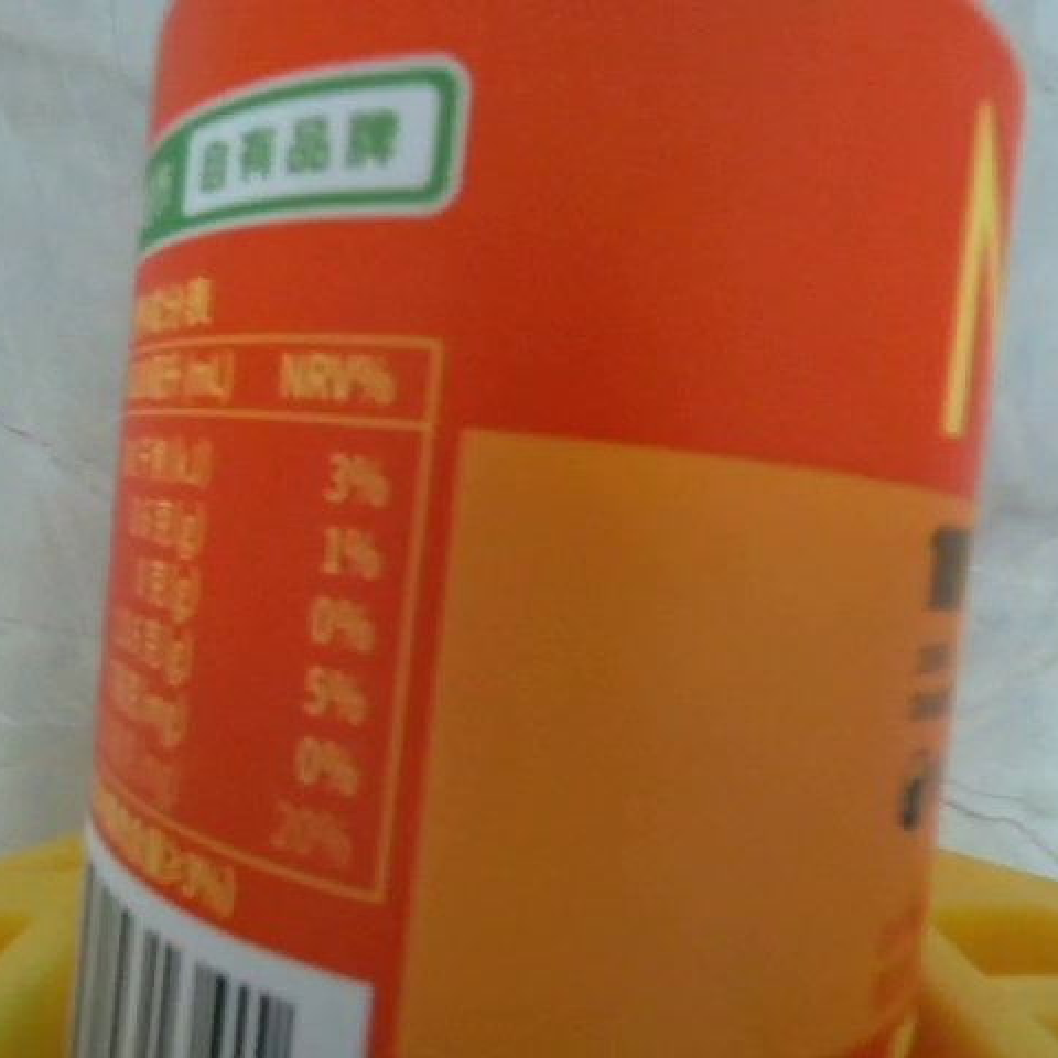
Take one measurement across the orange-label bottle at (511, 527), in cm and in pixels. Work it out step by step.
True size ≈ 5.6 cm
Edges: (119, 494), (966, 567)
Size in pixels = √((966 - 119)² + (567 - 494)²) = 850 px
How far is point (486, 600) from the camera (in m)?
0.05
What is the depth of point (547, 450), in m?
0.04
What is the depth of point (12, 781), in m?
0.09
